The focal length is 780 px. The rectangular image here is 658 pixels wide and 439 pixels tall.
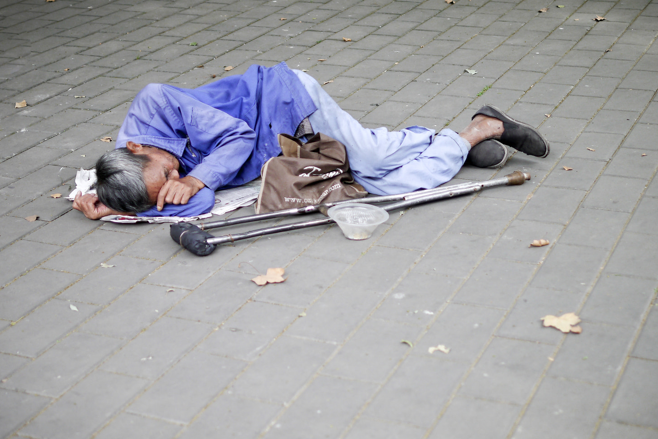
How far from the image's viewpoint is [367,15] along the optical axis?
7.77m

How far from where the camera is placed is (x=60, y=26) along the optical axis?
26.2 ft

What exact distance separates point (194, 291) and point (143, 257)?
477mm

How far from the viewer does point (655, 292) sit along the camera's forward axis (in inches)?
139

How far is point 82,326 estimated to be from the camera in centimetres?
361

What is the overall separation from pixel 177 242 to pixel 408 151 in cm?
147

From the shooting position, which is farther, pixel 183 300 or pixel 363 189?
pixel 363 189

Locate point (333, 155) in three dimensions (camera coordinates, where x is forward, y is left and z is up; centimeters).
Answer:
(444, -3, 37)

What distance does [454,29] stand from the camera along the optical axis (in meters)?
7.26

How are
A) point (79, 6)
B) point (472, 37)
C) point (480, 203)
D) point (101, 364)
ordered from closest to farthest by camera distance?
point (101, 364)
point (480, 203)
point (472, 37)
point (79, 6)

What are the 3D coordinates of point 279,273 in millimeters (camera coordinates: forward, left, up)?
(3858, 246, -267)

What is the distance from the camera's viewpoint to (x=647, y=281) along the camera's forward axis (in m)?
3.62

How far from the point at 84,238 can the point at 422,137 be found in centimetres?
206

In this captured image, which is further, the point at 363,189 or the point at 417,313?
the point at 363,189

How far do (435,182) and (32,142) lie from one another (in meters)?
2.93

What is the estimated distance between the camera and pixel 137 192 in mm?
4237

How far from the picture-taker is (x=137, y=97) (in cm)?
456

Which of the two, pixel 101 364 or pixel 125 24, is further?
pixel 125 24

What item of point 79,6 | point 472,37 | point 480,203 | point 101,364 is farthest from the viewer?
point 79,6

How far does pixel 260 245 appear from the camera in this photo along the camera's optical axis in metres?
4.17

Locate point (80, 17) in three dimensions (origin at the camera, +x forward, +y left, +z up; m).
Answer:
(8.23, 2.61, 2.13)

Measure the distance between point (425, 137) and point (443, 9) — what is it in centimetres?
349

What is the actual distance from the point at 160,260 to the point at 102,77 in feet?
10.3
